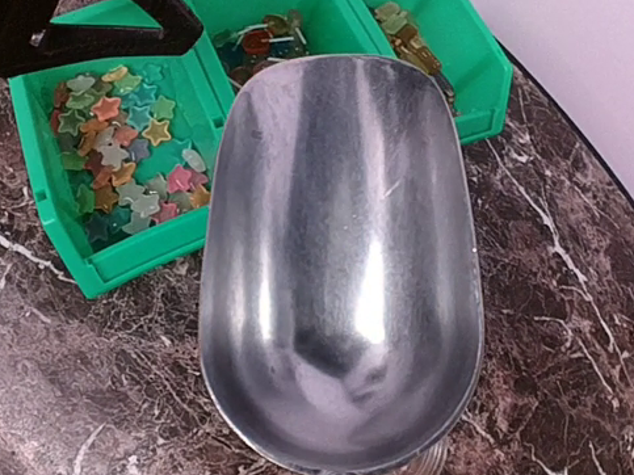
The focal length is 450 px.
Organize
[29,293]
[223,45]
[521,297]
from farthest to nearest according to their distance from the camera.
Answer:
[521,297] > [223,45] > [29,293]

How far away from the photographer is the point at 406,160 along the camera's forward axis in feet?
0.346

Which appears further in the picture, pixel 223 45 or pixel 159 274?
pixel 223 45

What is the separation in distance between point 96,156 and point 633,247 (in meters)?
0.560

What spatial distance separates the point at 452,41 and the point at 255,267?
0.358 metres

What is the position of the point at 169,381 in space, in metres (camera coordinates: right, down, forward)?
(-0.102, 0.098, 0.288)

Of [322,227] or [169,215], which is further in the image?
[169,215]

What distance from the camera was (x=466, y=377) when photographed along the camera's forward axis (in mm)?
90

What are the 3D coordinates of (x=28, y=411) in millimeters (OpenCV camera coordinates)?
(-205, 118, 255)

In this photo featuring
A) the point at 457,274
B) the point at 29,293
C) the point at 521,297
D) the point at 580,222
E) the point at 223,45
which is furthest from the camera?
the point at 580,222

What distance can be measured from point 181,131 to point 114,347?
0.165 metres

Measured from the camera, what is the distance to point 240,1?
31.7 cm

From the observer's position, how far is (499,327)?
0.366m

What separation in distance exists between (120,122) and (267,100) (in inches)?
9.80

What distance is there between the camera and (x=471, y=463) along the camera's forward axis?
33.0 cm

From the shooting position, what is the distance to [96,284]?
25.7cm

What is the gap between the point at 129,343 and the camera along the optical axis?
287 mm

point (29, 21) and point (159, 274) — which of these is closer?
point (29, 21)

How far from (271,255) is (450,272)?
0.041m

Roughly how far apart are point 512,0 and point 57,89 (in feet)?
1.508

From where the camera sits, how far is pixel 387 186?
105 mm

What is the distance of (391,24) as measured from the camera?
1.292 feet

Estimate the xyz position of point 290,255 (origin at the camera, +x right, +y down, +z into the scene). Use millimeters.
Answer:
(-6, 4, 102)
